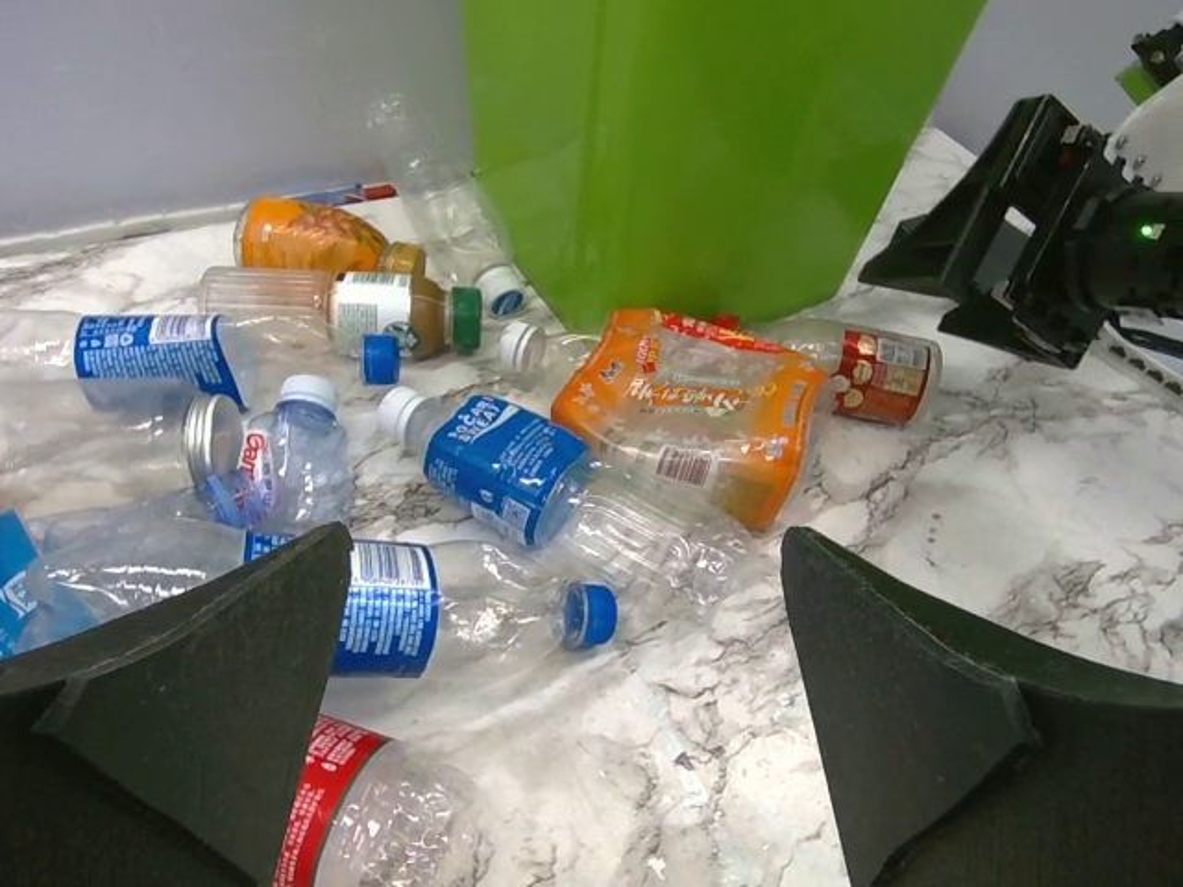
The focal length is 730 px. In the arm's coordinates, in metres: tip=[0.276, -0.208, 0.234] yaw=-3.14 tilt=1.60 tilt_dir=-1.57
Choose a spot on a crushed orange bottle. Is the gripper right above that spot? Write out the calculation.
Crushed orange bottle: at (694, 416)
Spot straight below the gripper: (527, 829)
Error right in the picture: about 0.078 m
Error up in the picture: about 0.199 m
Picture right, in the arm's axes = (cos(yaw), sin(yaw)) = (cos(-3.14), sin(-3.14)) = (-1.000, -0.002)
Picture up, in the arm's axes = (-sin(yaw), cos(yaw)) = (0.002, -1.000)
Move = error right * picture right + error up * picture up = 0.078 * (-1.000, -0.002) + 0.199 * (0.002, -1.000) = (-0.078, -0.199) m
Goal = tip + move = (0.276, -0.208) + (-0.078, -0.199) = (0.198, -0.407) m
Distance to move = sqrt((-0.078)^2 + (-0.199)^2) = 0.214 m
Lined up (within 0.02 m)? 0.214 >= 0.02, so no
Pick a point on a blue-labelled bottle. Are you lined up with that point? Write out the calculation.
Blue-labelled bottle: at (509, 462)
Spot straight below the gripper: (527, 829)
Error right in the picture: about -0.021 m
Error up in the picture: about 0.151 m
Picture right, in the arm's axes = (cos(yaw), sin(yaw)) = (cos(-3.14), sin(-3.14)) = (-1.000, -0.002)
Picture up, in the arm's axes = (-sin(yaw), cos(yaw)) = (0.002, -1.000)
Move = error right * picture right + error up * picture up = -0.021 * (-1.000, -0.002) + 0.151 * (0.002, -1.000) = (0.021, -0.151) m
Goal = tip + move = (0.276, -0.208) + (0.021, -0.151) = (0.297, -0.359) m
Distance to move = sqrt(0.021^2 + (-0.151)^2) = 0.152 m
Lined up (within 0.02 m)? 0.152 >= 0.02, so no
